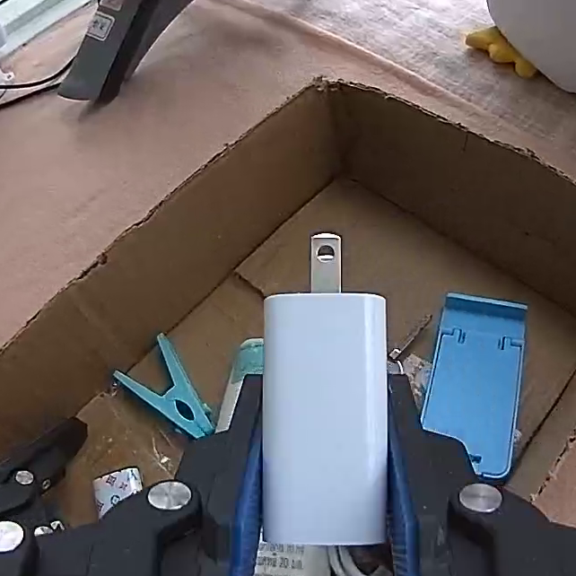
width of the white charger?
~0.9 in

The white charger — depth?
~3.8 in

